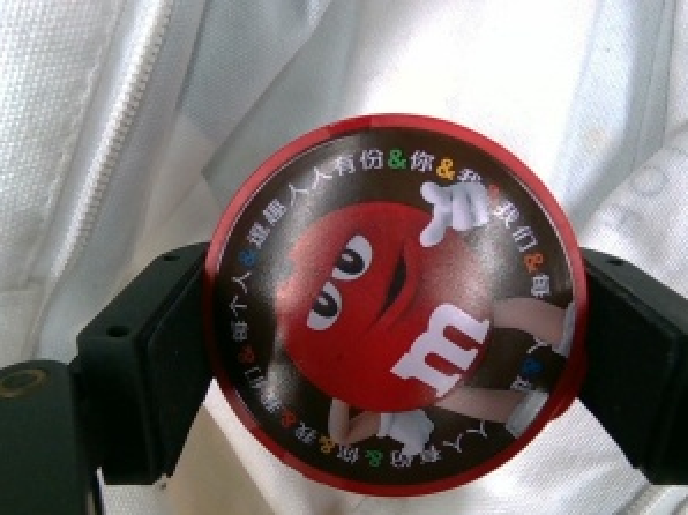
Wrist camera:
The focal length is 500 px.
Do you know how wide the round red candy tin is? ~58 mm.
